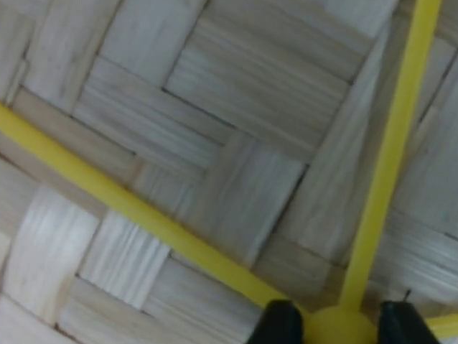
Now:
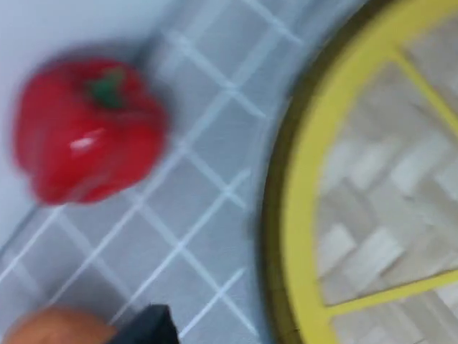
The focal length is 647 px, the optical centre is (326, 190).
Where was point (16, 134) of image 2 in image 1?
out of view
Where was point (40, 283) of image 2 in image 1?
out of view
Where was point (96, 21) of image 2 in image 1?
out of view
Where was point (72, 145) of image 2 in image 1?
out of view
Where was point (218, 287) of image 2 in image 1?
out of view
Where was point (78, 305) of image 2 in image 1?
out of view
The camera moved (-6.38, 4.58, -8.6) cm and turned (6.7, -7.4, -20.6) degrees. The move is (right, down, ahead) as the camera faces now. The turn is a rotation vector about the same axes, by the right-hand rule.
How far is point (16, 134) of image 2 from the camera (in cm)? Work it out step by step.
Same point in image 1: out of view, so can't triangulate
Depth ~ 33.0 cm
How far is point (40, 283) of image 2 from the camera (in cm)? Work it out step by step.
Same point in image 1: out of view, so can't triangulate
Depth ~ 39.2 cm
